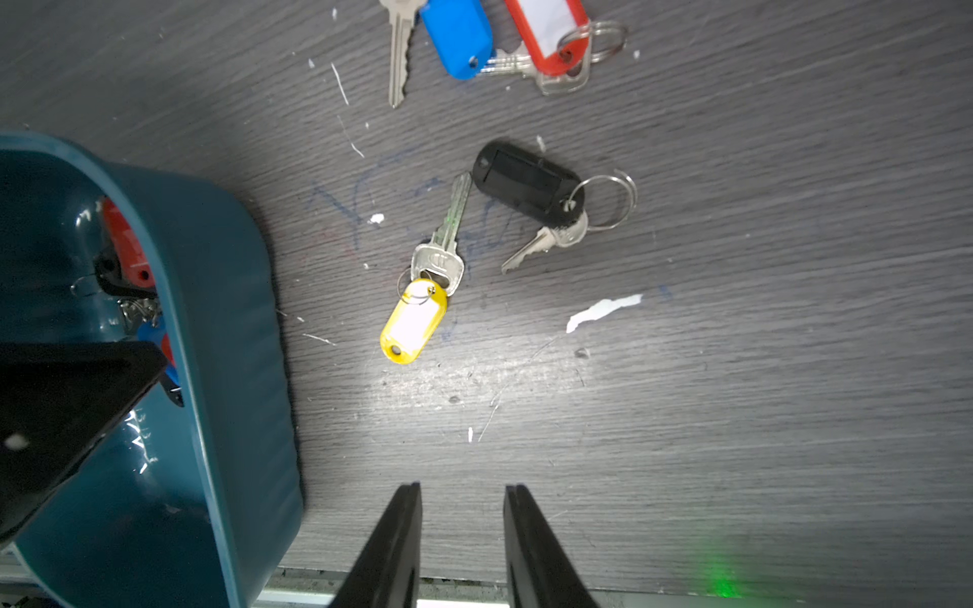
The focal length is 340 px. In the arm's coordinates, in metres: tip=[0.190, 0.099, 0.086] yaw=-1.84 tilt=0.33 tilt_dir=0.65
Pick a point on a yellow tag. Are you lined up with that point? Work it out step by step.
Yellow tag: at (420, 309)
Going straight down, the gripper lands at: (517, 371)
Offset right in the image: about -0.047 m
Offset up in the image: about 0.028 m
Image right, in the arm's axes = (cos(yaw), sin(yaw)) = (cos(-1.84), sin(-1.84)) = (-0.266, -0.964)
Image up, in the arm's axes = (-sin(yaw), cos(yaw)) = (0.964, -0.266)
Move = offset right * image right + offset up * image up = -0.047 * (-0.266, -0.964) + 0.028 * (0.964, -0.266) = (0.039, 0.038) m
Target = tip + move = (0.190, 0.099) + (0.039, 0.038) = (0.229, 0.137) m
Distance to move = sqrt(0.039^2 + 0.038^2) = 0.054 m
Lined up (within 0.02 m)? 0.054 >= 0.02, so no
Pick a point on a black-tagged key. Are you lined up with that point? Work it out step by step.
Black-tagged key: at (532, 184)
Going straight down, the gripper lands at: (517, 371)
Offset right in the image: about 0.004 m
Offset up in the image: about 0.082 m
Image right, in the arm's axes = (cos(yaw), sin(yaw)) = (cos(-1.84), sin(-1.84)) = (-0.266, -0.964)
Image up, in the arm's axes = (-sin(yaw), cos(yaw)) = (0.964, -0.266)
Move = offset right * image right + offset up * image up = 0.004 * (-0.266, -0.964) + 0.082 * (0.964, -0.266) = (0.078, -0.026) m
Target = tip + move = (0.190, 0.099) + (0.078, -0.026) = (0.268, 0.073) m
Distance to move = sqrt(0.078^2 + (-0.026)^2) = 0.082 m
Lined up (within 0.02 m)? 0.082 >= 0.02, so no
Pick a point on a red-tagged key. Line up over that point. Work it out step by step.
Red-tagged key: at (545, 20)
Going straight down, the gripper lands at: (517, 371)
Offset right in the image: about 0.006 m
Offset up in the image: about 0.136 m
Image right, in the arm's axes = (cos(yaw), sin(yaw)) = (cos(-1.84), sin(-1.84)) = (-0.266, -0.964)
Image up, in the arm's axes = (-sin(yaw), cos(yaw)) = (0.964, -0.266)
Move = offset right * image right + offset up * image up = 0.006 * (-0.266, -0.964) + 0.136 * (0.964, -0.266) = (0.130, -0.042) m
Target = tip + move = (0.190, 0.099) + (0.130, -0.042) = (0.320, 0.057) m
Distance to move = sqrt(0.130^2 + (-0.042)^2) = 0.137 m
Lined up already (within 0.02 m)? 0.137 >= 0.02, so no
